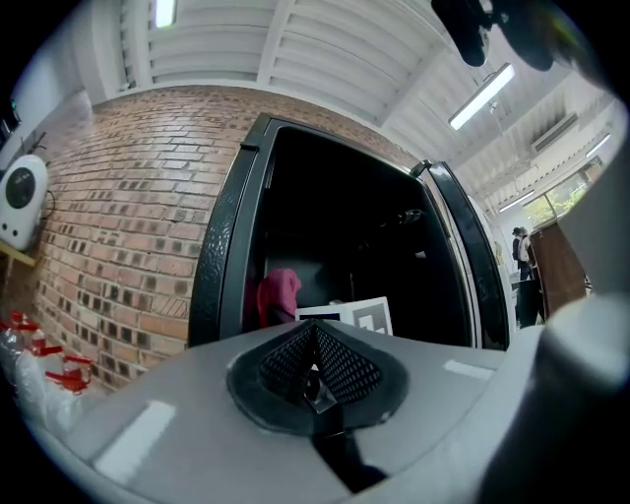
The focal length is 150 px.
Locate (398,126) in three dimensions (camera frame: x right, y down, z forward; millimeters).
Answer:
(1145, -1672, 1530)

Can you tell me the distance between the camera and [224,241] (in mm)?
94

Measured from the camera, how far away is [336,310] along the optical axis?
129 millimetres

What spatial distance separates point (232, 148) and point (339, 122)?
101.1cm

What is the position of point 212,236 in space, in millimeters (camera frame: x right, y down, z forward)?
(-71, -8, 92)

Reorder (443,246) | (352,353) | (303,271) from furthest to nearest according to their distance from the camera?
(303,271)
(443,246)
(352,353)

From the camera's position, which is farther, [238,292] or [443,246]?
[443,246]

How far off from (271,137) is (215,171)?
20.91 inches

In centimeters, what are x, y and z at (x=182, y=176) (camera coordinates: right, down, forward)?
(-53.1, -29.1, 44.9)

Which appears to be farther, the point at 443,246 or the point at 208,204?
the point at 208,204

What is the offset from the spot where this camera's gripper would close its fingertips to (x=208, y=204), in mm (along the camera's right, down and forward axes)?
(-388, -213, 347)

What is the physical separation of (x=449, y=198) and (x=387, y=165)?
5.61 inches

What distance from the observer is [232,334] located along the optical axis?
76 mm

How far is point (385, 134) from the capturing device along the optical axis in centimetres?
146.1

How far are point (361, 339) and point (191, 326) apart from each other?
0.326 feet

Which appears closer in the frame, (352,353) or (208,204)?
(352,353)

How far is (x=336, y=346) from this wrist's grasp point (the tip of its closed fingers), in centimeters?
3.1

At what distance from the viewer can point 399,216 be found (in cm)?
28.2

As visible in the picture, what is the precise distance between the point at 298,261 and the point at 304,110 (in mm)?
1271

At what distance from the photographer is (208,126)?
575mm

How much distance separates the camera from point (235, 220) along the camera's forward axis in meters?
0.103

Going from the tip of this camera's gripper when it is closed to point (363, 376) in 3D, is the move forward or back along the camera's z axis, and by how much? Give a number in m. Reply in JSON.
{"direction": "back", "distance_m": 0.053}

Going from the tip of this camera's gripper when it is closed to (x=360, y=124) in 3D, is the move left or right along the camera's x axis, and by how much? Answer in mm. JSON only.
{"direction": "right", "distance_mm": 484}

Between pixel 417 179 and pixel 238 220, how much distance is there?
359 mm

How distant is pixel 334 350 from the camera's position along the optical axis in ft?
0.265

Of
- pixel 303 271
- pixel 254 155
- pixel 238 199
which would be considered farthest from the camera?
pixel 303 271

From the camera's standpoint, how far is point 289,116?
2.757ft
